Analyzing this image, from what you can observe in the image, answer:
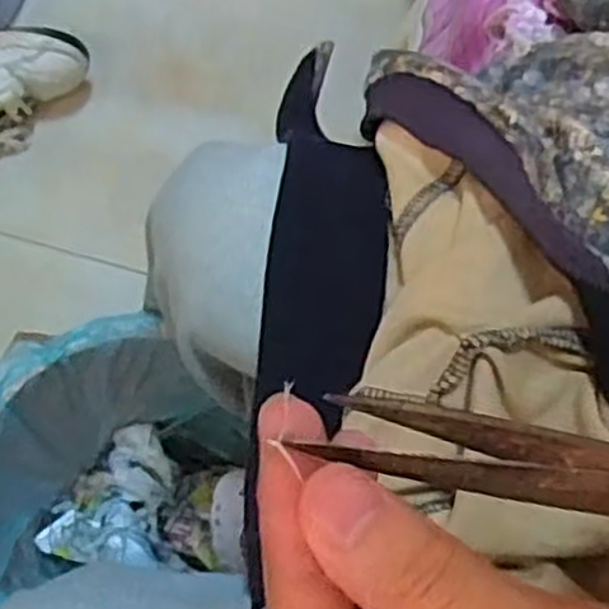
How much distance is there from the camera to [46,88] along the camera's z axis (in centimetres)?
94.7

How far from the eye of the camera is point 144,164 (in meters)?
0.988

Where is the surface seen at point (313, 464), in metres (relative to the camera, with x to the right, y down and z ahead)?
(0.002, 0.031, 0.175)

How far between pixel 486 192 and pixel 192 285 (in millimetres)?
133

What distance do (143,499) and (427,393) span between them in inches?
20.34

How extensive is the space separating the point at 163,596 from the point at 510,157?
23.0cm

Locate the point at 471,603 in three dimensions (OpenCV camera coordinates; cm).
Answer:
(2.9, 5.2, 15.9)

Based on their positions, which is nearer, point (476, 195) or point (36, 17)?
point (476, 195)

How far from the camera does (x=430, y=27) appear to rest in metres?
0.768

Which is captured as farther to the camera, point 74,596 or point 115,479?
point 115,479

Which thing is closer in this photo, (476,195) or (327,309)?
(476,195)

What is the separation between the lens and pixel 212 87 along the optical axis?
1045 millimetres

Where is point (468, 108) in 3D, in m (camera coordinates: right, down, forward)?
(0.069, -0.083, 0.387)

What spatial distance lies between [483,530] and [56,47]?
78.4 cm

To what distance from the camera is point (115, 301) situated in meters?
0.944

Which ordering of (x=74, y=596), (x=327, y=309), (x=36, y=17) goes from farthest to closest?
(x=36, y=17), (x=327, y=309), (x=74, y=596)

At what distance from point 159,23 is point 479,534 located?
2.924 feet

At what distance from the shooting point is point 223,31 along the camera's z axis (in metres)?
1.075

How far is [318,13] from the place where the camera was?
1.100 meters

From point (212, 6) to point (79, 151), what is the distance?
0.833 feet

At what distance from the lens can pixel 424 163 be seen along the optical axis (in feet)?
1.283

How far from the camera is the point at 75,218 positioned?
0.970 meters

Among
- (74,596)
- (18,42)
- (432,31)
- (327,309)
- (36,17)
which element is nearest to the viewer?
(74,596)
